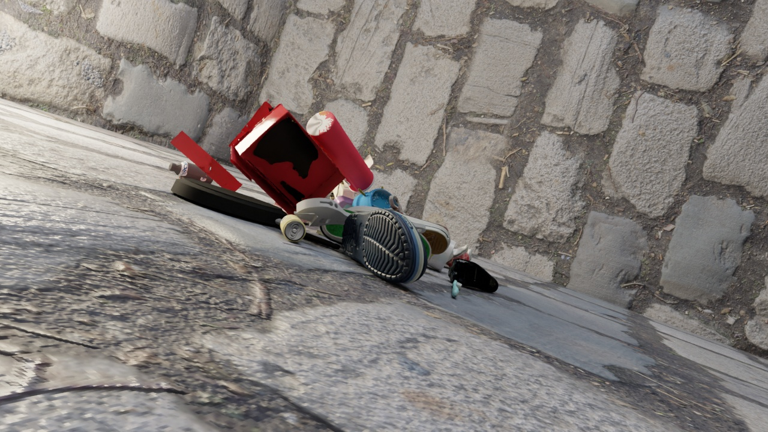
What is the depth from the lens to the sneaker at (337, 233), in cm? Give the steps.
Opposite edges: (319, 230), (431, 249)
Real size across the view ~ 23.0 cm
Size in the image = sqrt((431 - 319)**2 + (249 - 230)**2) = 114 px
Focal length ~ 550 px
Distance from the camera = focal length * real size / size in the image = 550 * 23.0 / 114 = 111.0 cm
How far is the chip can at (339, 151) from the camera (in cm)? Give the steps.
Opposite edges: (313, 115), (369, 186)
Real size across the view ~ 20.6 cm
Size in the image = sqrt((369 - 313)**2 + (186 - 115)**2) = 90 px
Distance from the camera = focal length * real size / size in the image = 550 * 20.6 / 90 = 125.9 cm
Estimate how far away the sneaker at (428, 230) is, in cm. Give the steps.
Opposite edges: (353, 206), (442, 252)
Real size across the view ~ 21.4 cm
Size in the image = sqrt((442 - 353)**2 + (252 - 206)**2) = 100 px
Distance from the camera = focal length * real size / size in the image = 550 * 21.4 / 100 = 117.7 cm
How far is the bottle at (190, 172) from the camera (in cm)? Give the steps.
Opposite edges: (168, 169), (212, 179)
Real size across the view ~ 11.2 cm
Size in the image = sqrt((212 - 168)**2 + (179 - 169)**2) = 45 px
Distance from the camera = focal length * real size / size in the image = 550 * 11.2 / 45 = 136.9 cm
